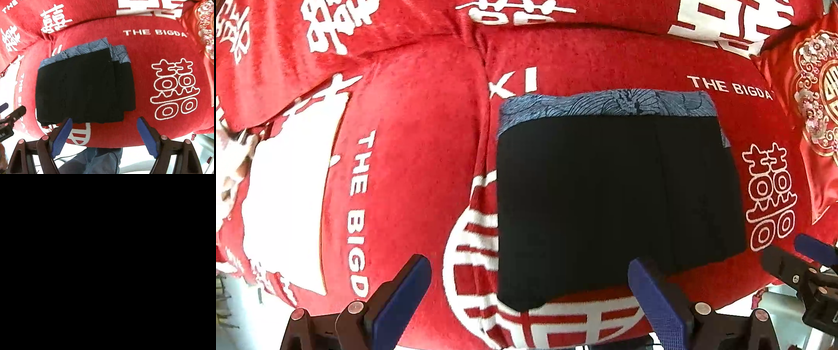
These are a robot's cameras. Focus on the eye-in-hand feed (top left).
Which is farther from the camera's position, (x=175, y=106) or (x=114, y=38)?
(x=114, y=38)

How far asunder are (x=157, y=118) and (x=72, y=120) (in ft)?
0.723

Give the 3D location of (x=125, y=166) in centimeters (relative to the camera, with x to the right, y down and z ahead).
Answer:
(17.3, 70.8, 61.6)

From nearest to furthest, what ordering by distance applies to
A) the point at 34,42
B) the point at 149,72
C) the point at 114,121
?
1. the point at 114,121
2. the point at 149,72
3. the point at 34,42

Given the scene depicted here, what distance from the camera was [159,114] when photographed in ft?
0.729

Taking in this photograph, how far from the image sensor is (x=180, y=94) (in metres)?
0.214

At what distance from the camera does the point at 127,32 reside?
287mm

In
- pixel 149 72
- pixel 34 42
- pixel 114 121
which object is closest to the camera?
pixel 114 121

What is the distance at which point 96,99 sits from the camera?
0.191 meters

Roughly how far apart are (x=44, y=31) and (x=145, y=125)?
0.523m

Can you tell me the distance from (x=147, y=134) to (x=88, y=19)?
419mm

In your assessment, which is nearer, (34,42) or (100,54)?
(100,54)

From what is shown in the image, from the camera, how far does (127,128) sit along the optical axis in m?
0.237

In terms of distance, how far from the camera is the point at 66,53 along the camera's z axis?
0.745 ft

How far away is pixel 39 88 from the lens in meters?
0.233

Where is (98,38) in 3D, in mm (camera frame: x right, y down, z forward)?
(-31, -170, 305)

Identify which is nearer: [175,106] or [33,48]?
[175,106]

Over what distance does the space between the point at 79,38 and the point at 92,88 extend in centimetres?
25.0

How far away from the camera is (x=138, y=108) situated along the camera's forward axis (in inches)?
9.25

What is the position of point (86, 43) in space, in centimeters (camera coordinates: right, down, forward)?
(-4.9, -10.7, 21.4)

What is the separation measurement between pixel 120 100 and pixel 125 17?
33.8cm

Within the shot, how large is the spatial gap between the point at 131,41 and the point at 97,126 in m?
0.280

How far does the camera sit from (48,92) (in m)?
0.220
